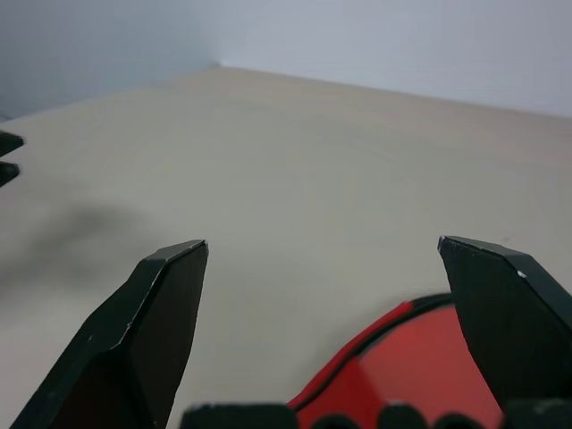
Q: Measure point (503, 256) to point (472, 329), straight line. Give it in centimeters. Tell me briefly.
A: In the real scene, point (503, 256) and point (472, 329) are separated by 2.1cm, point to point.
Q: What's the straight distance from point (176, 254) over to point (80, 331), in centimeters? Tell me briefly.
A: Between point (176, 254) and point (80, 331), the distance is 2.6cm.
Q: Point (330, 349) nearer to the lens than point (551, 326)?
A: No
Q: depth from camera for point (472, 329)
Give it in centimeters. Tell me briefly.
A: From where the picture was taken, point (472, 329) is about 8.4cm away.
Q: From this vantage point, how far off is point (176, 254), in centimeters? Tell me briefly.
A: The camera sees point (176, 254) at a depth of 8.2cm.
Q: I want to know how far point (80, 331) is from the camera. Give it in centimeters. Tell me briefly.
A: Point (80, 331) lies at roughly 6.0cm from the camera.
